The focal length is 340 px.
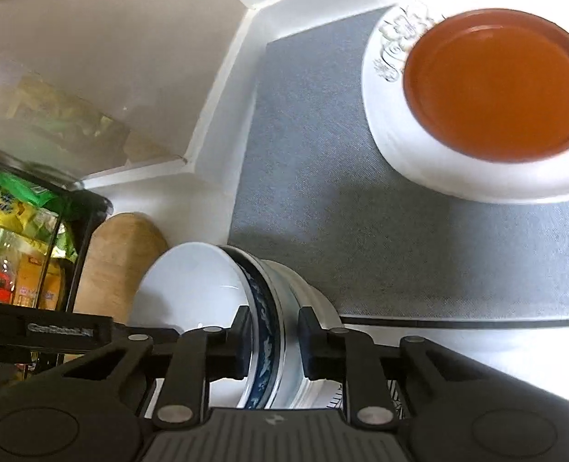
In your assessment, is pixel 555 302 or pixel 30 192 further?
pixel 30 192

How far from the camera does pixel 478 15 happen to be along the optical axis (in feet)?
0.69

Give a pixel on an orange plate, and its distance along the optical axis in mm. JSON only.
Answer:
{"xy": [500, 87], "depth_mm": 197}

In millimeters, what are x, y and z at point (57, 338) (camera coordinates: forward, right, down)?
(154, -126, 60)

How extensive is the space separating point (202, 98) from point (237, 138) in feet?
0.19

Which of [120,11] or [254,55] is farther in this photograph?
[254,55]

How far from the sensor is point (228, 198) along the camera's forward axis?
1.126 ft

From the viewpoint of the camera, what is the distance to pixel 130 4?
24.8 centimetres

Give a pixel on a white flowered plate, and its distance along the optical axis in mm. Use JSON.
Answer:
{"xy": [420, 160], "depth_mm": 202}

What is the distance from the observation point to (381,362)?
0.09 meters

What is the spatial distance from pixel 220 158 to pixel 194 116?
2.07 inches

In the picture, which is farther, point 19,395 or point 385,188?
point 385,188

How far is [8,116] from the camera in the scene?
0.924 feet

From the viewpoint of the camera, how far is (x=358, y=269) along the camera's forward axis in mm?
233

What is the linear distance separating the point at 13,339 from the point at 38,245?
1.314ft

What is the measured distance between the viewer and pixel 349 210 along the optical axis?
0.828 feet

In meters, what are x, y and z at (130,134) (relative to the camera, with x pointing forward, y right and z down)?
(0.288, -0.143, -0.090)

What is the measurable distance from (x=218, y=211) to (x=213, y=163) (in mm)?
49

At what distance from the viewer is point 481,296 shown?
6.94 inches

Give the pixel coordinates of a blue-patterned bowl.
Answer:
(267, 339)
